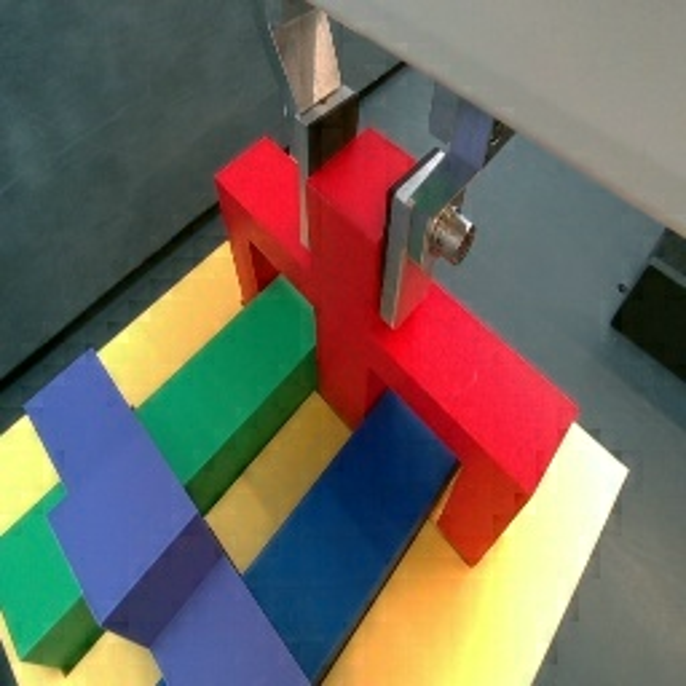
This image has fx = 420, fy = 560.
<question>How far does the surface at (631, 392) lie from the point of view of this shot, in mm? Leave out the unit.</question>
<answer>276</answer>
<question>dist the surface at (663, 239) to the surface at (105, 237), in mm? Leave out the unit.</question>
<answer>414</answer>
<question>I'd like the distance from the camera to the surface at (202, 424). [mm] Leave out the unit.</question>
<answer>177</answer>
<question>Measure how far the surface at (202, 424) and the surface at (336, 505) are from each other. [mm] Leave out the unit.</question>
<answer>62</answer>
<question>distance the surface at (631, 392) and the surface at (328, 253)
[mm] Leave out the unit.</question>
<answer>245</answer>
<question>Is the surface at (663, 239) further away from the camera than the surface at (336, 505)? Answer yes or no.</question>
<answer>yes</answer>
